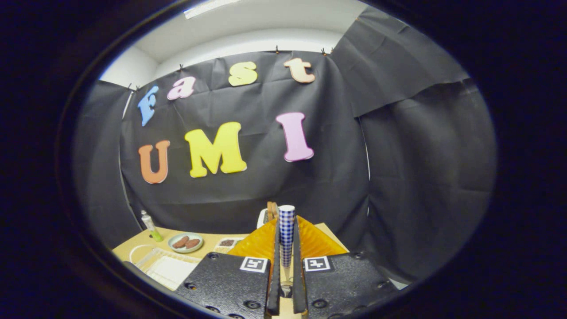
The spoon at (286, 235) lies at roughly 4 inches from the camera.
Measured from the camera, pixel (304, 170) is 30 inches away.
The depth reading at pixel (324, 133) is 31 inches.
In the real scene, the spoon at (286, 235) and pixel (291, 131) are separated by 28 inches, point to point.
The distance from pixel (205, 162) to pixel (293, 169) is 19 inches.
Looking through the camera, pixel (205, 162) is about 27 inches away.
